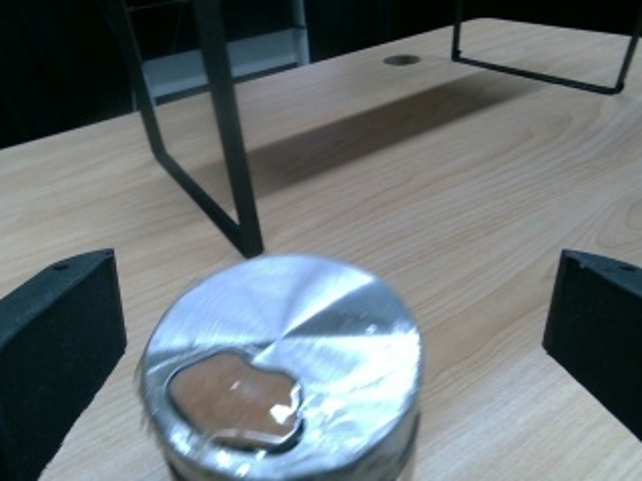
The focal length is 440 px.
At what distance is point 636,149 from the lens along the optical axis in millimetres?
311

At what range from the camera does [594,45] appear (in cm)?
51.0

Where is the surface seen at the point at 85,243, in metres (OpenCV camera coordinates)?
(-0.149, 0.002, 0.265)

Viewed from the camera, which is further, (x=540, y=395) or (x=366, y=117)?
(x=366, y=117)

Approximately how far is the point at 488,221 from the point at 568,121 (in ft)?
0.53

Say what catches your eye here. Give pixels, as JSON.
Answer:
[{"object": "can", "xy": [279, 365]}]

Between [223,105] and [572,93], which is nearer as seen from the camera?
[223,105]

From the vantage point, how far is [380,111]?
379 millimetres

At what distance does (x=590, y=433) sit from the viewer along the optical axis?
0.15 m

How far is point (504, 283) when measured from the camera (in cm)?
21.2

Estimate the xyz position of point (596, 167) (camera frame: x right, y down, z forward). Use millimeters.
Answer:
(178, -47, 294)

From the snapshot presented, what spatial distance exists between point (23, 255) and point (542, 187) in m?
0.32

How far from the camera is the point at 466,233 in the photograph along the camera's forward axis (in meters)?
0.24

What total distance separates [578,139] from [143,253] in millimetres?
311

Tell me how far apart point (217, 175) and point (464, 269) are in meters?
0.15

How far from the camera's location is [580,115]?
360 millimetres

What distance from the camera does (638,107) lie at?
366 millimetres

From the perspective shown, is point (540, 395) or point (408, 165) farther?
point (408, 165)
